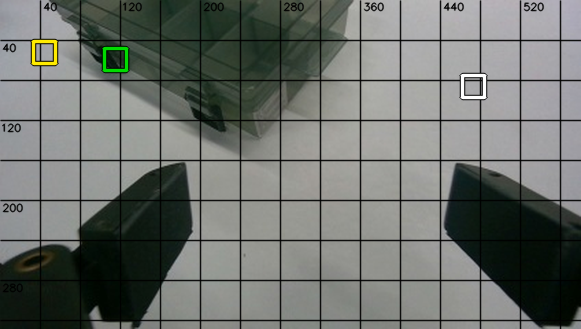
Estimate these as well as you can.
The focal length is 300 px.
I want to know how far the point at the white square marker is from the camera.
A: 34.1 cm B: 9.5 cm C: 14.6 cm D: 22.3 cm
D
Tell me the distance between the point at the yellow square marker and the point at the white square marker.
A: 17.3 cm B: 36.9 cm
B
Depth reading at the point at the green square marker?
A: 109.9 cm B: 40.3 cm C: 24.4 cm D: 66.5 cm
C
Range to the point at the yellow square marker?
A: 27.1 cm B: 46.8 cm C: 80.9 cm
A
